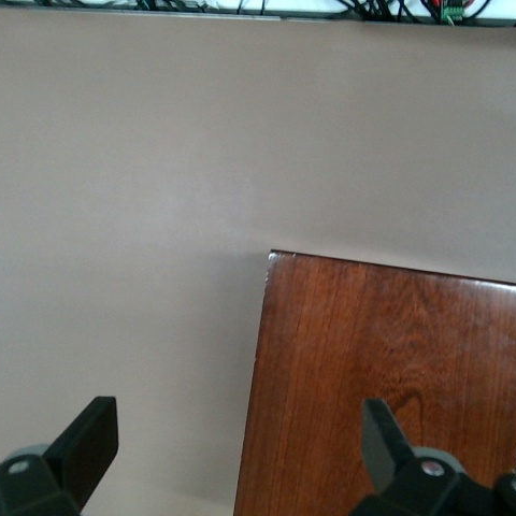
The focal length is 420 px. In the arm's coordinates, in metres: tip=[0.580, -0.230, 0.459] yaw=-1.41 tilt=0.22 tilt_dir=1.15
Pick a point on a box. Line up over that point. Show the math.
Box: at (390, 387)
Spot straight below the gripper: (303, 332)
Offset right in the image ≈ 0.082 m
Offset up in the image ≈ -0.053 m
Image right, in the arm's axes = (cos(yaw), sin(yaw)) = (cos(-1.41), sin(-1.41)) = (0.160, -0.987)
Image up, in the arm's axes = (-sin(yaw), cos(yaw)) = (0.987, 0.160)
Move = offset right × image right + offset up × image up = 0.082 × (0.160, -0.987) + (-0.053) × (0.987, 0.160) = (-0.039, -0.089) m
Goal = tip + move = (0.580, -0.230) + (-0.039, -0.089) = (0.541, -0.319) m
Distance to move = √((-0.039)² + (-0.089)²) = 0.097 m
Lined up before the move (within 0.02 m)? 0.097 ≥ 0.02, so no
